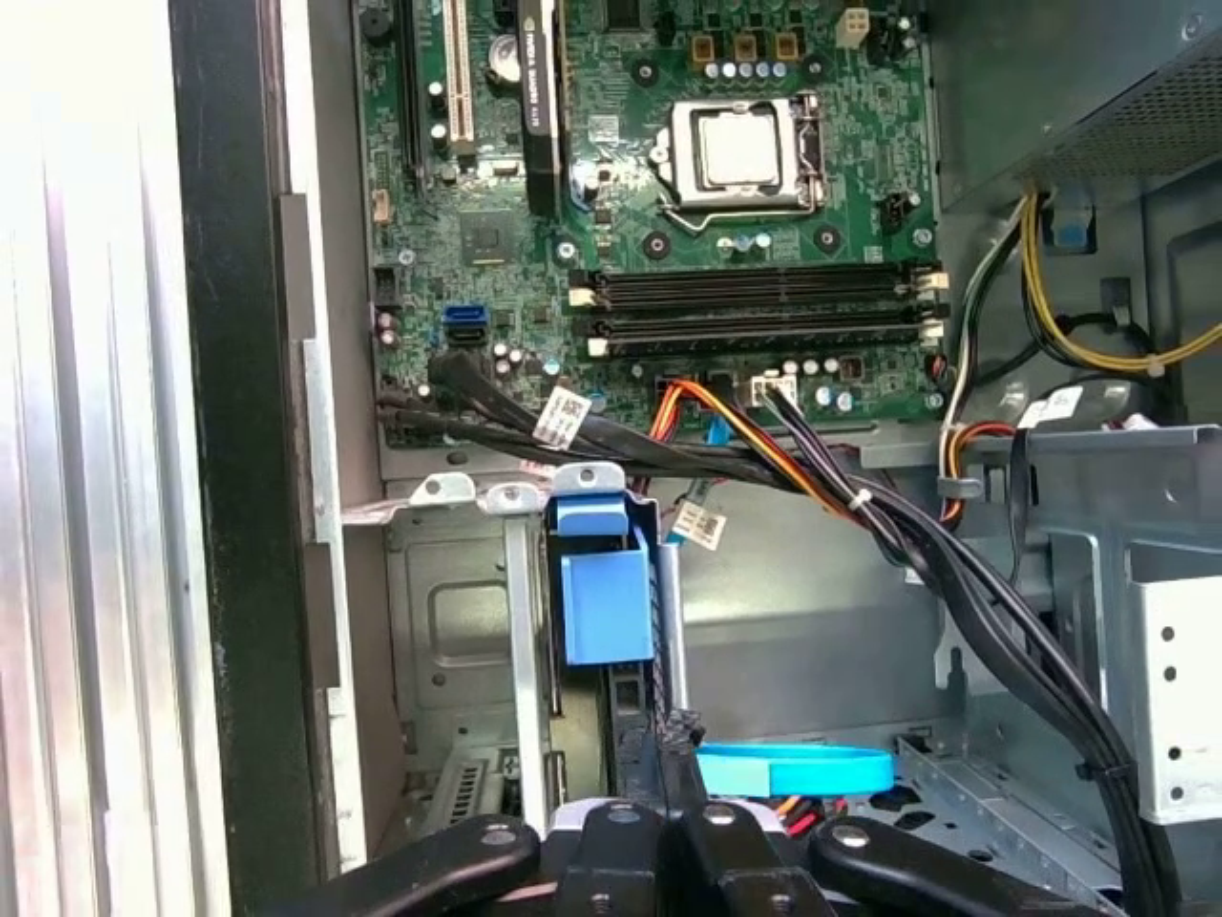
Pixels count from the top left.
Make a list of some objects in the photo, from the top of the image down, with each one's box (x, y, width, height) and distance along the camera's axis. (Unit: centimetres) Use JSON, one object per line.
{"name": "green computer motherboard", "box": [359, 0, 586, 428], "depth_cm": 32.0}
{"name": "blue plastic latch", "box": [1048, 185, 48, 69], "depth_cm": 34.8}
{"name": "blue plastic latch", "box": [556, 493, 72, 44], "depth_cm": 17.8}
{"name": "blue plastic latch", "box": [561, 527, 94, 138], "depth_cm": 18.0}
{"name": "blue plastic latch", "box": [697, 743, 198, 56], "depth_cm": 20.3}

